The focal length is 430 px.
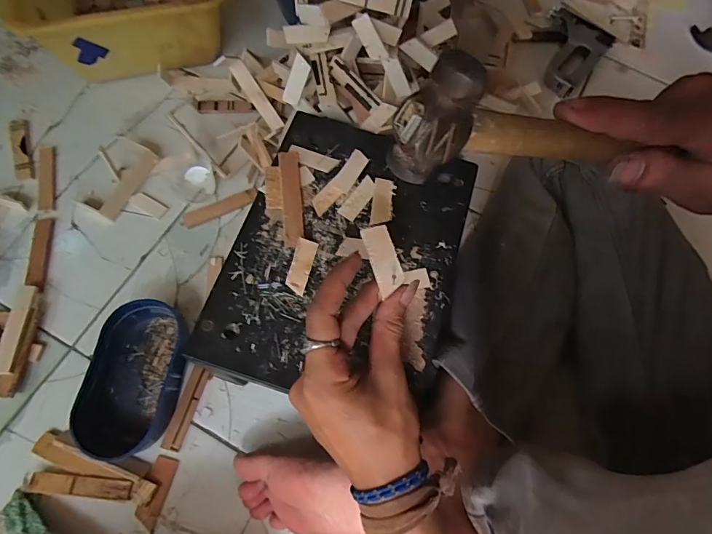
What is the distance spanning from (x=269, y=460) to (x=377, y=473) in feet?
0.614

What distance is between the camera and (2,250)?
20.29 inches

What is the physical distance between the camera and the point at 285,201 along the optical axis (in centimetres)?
40.4

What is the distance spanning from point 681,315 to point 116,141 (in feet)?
2.265

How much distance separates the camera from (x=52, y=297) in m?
0.495

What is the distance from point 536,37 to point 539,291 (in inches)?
19.09

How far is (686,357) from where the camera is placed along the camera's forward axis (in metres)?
0.405

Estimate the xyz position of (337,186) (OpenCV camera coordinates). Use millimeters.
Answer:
(-18, -79, 421)

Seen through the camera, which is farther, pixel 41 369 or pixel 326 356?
pixel 41 369

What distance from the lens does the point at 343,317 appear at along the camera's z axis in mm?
284

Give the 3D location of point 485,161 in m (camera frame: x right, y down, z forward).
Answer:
(0.181, -0.148, 0.602)

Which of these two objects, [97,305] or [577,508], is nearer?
[577,508]

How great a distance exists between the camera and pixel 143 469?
0.432 metres

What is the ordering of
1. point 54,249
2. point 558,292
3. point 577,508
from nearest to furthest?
1. point 577,508
2. point 558,292
3. point 54,249

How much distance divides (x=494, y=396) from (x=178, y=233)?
16.20 inches

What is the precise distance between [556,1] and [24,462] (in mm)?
1011

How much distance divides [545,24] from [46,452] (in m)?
0.911

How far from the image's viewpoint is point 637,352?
42.3 cm

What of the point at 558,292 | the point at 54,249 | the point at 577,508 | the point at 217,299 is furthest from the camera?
the point at 54,249

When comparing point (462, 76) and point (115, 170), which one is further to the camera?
point (115, 170)

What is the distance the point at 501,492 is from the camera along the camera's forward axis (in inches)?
11.23

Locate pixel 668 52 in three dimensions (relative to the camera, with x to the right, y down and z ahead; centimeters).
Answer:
(53.7, -36.8, 73.8)

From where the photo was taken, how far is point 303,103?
0.483 meters
